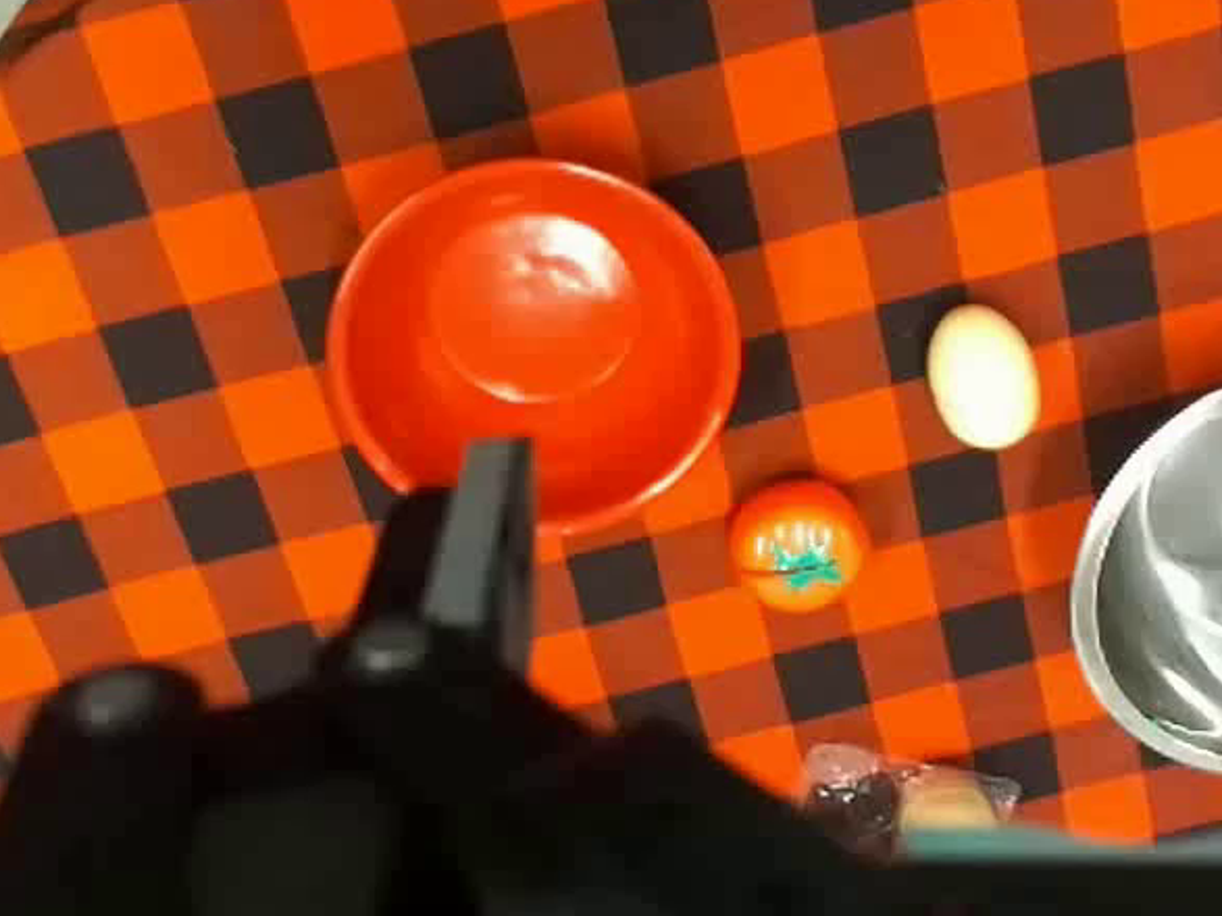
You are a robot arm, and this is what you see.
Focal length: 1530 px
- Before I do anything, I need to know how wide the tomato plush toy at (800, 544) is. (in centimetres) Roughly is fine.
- My estimate is 6 cm.
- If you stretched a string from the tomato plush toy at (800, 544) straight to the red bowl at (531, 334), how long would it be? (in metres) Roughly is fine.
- It's about 0.15 m.
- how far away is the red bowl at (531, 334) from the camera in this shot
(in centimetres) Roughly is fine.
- 66 cm from the camera.
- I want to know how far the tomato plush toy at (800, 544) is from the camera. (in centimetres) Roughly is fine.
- Maybe 67 cm.
